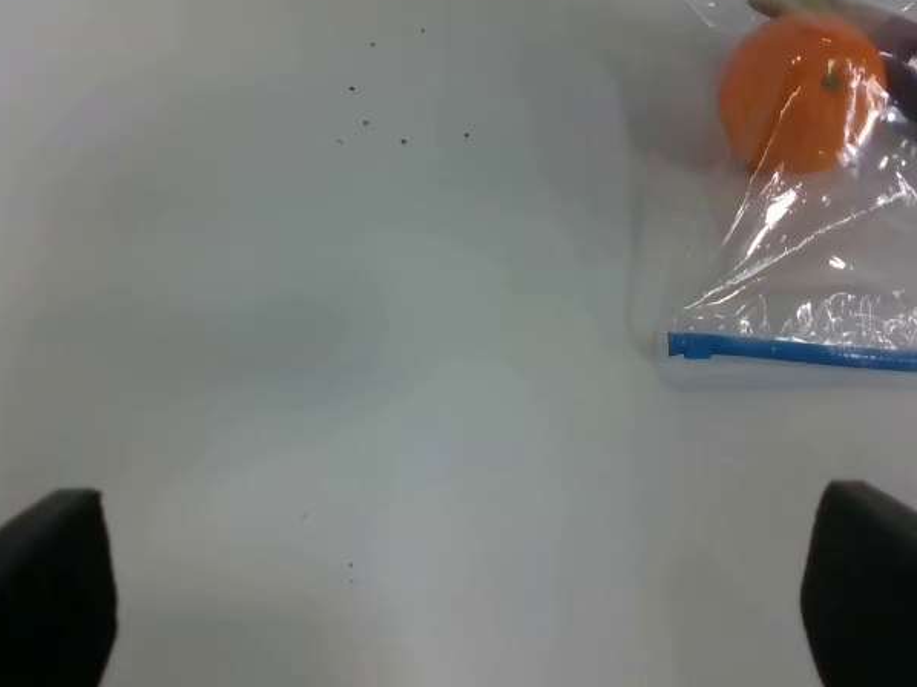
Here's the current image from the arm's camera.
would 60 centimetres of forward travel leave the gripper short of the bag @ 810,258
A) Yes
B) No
B
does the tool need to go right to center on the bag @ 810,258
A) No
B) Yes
B
